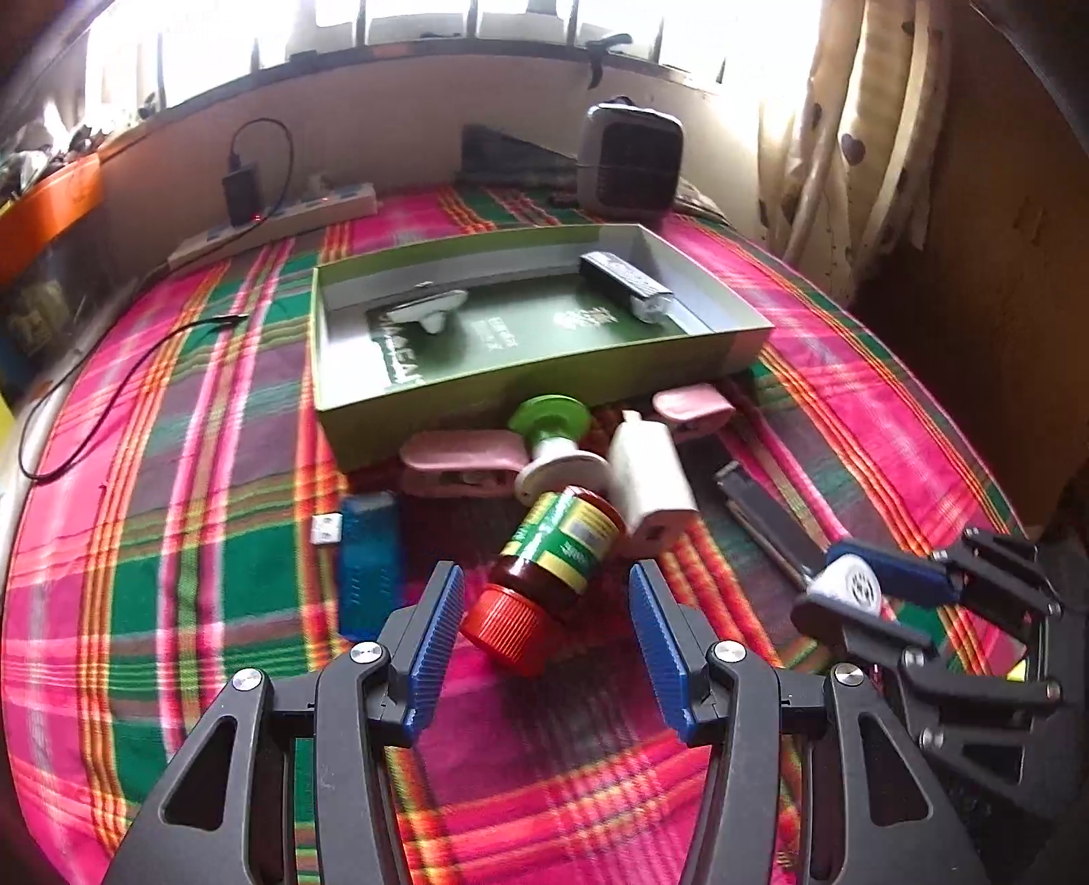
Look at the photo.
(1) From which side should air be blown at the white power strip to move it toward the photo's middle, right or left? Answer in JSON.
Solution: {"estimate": "left"}
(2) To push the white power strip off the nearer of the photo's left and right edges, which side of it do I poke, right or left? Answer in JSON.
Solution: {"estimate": "right"}
